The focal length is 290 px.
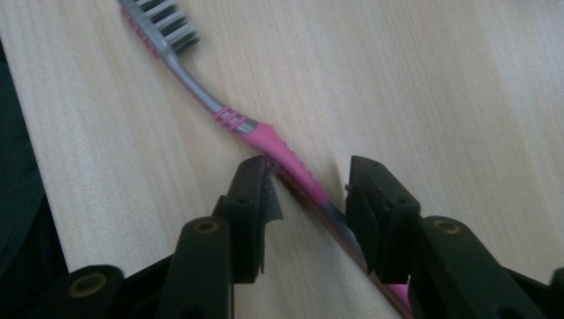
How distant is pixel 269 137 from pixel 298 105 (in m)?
0.03

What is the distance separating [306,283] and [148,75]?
0.11m

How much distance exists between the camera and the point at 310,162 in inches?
4.73

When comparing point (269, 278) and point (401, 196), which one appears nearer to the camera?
point (401, 196)

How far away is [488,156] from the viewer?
0.13 m

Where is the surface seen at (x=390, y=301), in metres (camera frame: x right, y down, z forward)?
(0.044, 0.057, 0.116)

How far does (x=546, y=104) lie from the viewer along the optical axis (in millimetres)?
132

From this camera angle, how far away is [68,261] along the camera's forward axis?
0.356 feet

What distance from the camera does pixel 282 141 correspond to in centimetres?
11.7

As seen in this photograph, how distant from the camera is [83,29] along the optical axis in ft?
0.37

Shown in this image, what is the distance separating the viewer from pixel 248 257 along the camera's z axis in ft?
0.23

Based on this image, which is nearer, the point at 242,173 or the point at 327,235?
the point at 242,173

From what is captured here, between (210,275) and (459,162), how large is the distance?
4.69 inches

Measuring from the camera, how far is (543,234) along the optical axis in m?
0.13

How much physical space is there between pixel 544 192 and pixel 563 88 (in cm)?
4.9

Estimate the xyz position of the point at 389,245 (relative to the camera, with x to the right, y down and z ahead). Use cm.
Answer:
(2.7, 2.1, 7.2)

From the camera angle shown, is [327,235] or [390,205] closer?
[390,205]

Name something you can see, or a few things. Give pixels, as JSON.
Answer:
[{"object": "toothbrush", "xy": [266, 133]}]
